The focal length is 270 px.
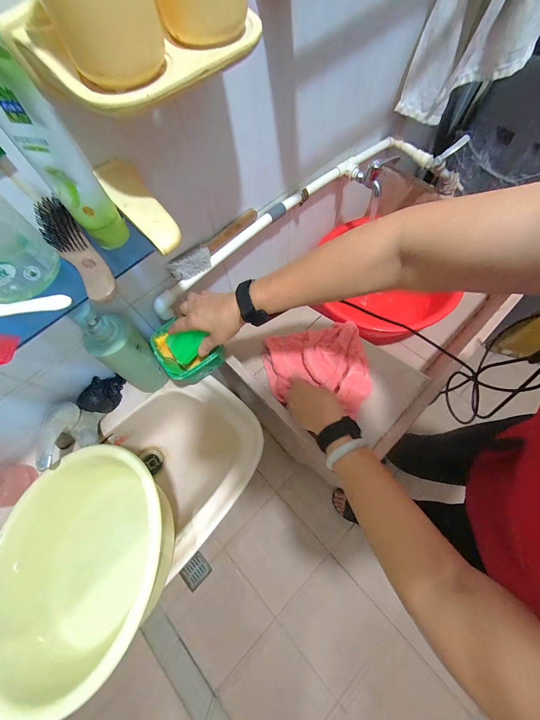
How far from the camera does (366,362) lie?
61.6cm

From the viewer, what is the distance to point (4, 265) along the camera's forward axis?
242mm

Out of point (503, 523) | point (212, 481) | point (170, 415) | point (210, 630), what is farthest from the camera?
point (210, 630)

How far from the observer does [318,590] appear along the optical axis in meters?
1.07

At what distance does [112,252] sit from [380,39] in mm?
641

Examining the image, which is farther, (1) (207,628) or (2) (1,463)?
(1) (207,628)

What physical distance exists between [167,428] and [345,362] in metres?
0.43

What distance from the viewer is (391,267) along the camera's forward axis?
0.30m

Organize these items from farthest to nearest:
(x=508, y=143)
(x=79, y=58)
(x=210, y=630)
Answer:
(x=210, y=630) → (x=508, y=143) → (x=79, y=58)

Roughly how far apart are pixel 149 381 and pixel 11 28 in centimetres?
46.3

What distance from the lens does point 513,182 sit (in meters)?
0.79

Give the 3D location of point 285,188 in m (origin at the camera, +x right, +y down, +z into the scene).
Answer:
(0.033, -0.355, 0.565)

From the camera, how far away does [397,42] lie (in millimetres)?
535

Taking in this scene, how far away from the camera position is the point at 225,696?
3.073ft

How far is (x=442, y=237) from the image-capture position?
258 mm

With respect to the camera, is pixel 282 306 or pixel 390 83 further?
pixel 390 83

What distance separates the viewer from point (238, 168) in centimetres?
46.2

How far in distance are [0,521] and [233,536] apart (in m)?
0.85

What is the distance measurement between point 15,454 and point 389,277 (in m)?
0.70

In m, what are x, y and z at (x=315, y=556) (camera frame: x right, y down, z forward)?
(0.183, 0.798, 1.104)

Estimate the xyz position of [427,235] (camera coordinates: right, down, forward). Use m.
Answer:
(0.155, -0.122, 0.267)

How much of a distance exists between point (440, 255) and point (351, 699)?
1.42m
